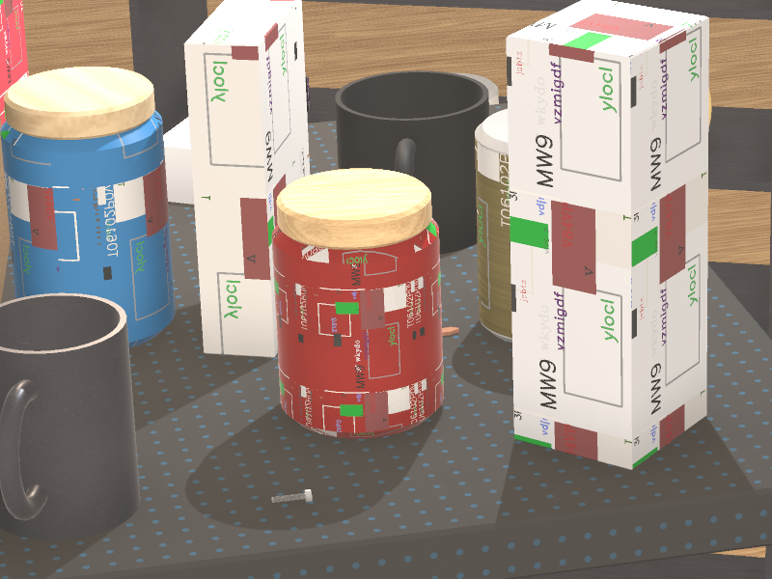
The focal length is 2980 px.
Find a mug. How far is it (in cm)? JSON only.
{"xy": [66, 417], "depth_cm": 133.0}
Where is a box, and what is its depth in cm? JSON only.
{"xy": [609, 228], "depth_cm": 135.7}
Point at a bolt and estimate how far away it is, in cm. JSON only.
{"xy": [291, 497], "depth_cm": 137.6}
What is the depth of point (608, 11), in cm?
138.5
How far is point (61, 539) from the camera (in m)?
1.35
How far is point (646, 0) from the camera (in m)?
2.50
